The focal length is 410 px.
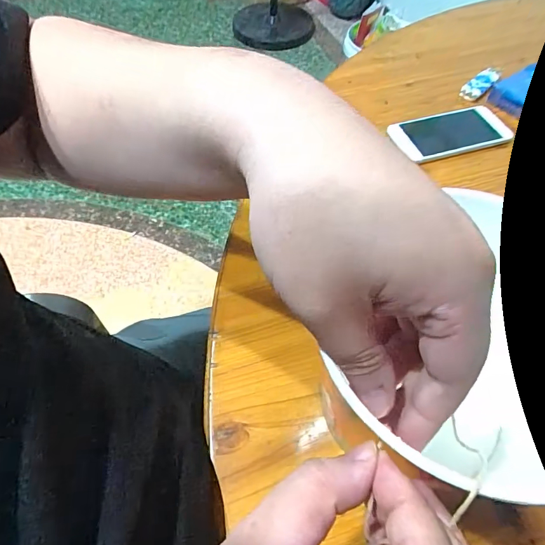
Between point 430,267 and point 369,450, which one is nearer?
point 430,267

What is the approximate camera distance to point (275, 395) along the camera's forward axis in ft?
1.01

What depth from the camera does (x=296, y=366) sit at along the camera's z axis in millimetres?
322

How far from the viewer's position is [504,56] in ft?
1.79

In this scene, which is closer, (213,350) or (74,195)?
(213,350)

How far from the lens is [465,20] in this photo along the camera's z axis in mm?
584

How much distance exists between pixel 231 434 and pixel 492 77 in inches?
20.72

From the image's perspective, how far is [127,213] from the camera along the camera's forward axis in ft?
4.63

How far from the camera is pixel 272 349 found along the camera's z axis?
32.9 centimetres

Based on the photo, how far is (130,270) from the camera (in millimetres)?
1287

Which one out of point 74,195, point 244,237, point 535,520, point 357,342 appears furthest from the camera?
point 74,195

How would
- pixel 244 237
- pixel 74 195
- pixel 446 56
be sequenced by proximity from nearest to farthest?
1. pixel 244 237
2. pixel 446 56
3. pixel 74 195

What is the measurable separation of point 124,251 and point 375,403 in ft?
4.19

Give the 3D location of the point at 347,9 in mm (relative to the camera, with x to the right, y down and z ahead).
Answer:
(372, -1298, 2009)

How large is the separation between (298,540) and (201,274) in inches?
45.04

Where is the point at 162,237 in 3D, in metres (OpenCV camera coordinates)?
(-0.366, -0.116, 1.358)

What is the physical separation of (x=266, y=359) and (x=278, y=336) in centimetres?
2.2

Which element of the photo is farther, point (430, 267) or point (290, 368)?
point (290, 368)

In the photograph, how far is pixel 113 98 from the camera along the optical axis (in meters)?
0.22

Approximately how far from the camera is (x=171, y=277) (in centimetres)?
126.6

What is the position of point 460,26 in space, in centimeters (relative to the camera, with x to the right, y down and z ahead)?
(26.8, -35.0, 57.7)

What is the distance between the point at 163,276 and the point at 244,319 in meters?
0.99
